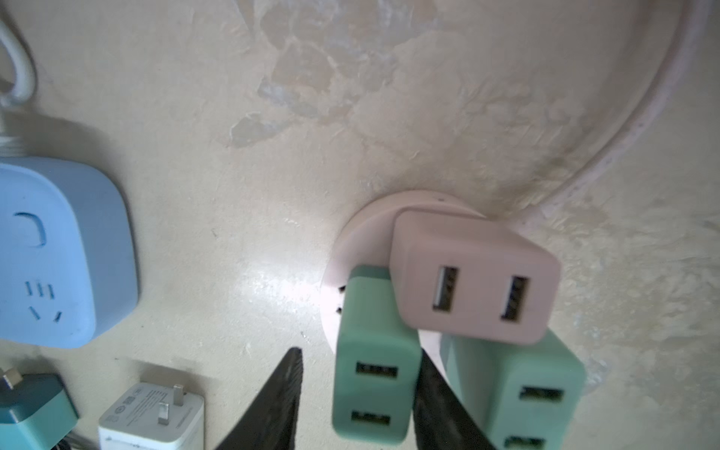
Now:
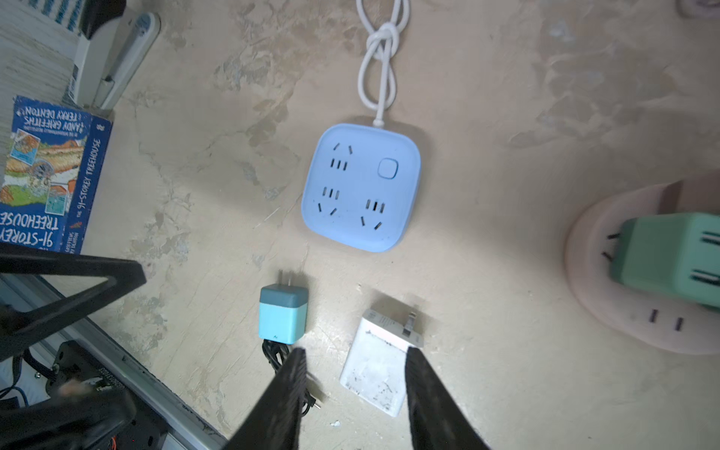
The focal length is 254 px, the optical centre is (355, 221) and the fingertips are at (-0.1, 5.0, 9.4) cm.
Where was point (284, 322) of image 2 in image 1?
[17, 438]
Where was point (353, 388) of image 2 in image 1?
out of view
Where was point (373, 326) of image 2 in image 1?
[112, 432]
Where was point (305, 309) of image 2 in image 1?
[63, 400]
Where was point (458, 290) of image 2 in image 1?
[227, 344]
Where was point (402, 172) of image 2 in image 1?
[53, 232]
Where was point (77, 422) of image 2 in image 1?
out of view
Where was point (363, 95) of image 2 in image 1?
out of view
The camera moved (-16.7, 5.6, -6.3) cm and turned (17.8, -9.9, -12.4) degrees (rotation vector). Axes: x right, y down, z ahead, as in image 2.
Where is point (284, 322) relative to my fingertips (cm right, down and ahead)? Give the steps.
In image 1: (17, 438)
Lens distortion: small
Corrected for the turn = (17, 438) rotated by (-17.8, 9.9, 12.4) degrees = (0, 450)
Shift in x = 0 − 284 = -284 px
Pixels from centre = 0 − 355 = -355 px
Depth = (focal length × move right − pixels from centre × move ahead) ÷ shift = (254 × (-16.7) − (-355) × (-6.3)) ÷ (-284) = (-4241.8 − 2236.5) ÷ (-284) = -6478.3 ÷ (-284) = 22.8 cm
Right of the camera ≈ -6.4 cm
Down from the camera ≈ 8.4 cm
From the fingertips = (right, down, depth) − fingertips = (-6.4, 8.4, 22.8) − (-0.1, 5.0, 9.4) = (-6.3, 3.4, 13.4) cm
Would closing now pinch that exact spot? no
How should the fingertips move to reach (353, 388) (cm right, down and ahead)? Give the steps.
In image 1: out of view, so can't triangulate
Depth by eye ≈ 20.6 cm
Right of the camera ≈ -0.2 cm
Down from the camera ≈ 12.7 cm
From the fingertips = (right, down, depth) − fingertips = (-0.2, 12.7, 20.6) − (-0.1, 5.0, 9.4) = (-0.1, 7.7, 11.2) cm
Would closing now pinch that exact spot? no
